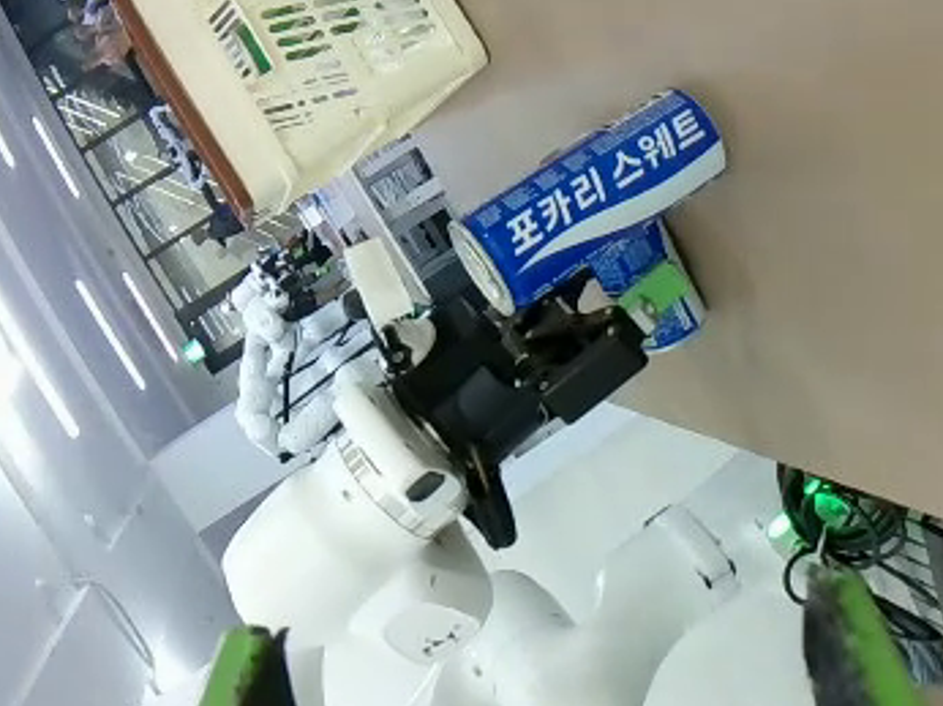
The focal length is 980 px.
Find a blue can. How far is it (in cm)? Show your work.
Location: (532, 235)
Edges: (562, 154), (614, 234)
Size in pixels = sqrt((614 - 562)**2 + (234 - 154)**2) = 95 px
Actual size ~ 4.5 cm
Depth = focal length * actual size / size in pixels = 980 * 4.5 / 95 = 46.4 cm
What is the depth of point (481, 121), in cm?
80.3
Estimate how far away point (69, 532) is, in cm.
454.2
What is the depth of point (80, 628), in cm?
390.0
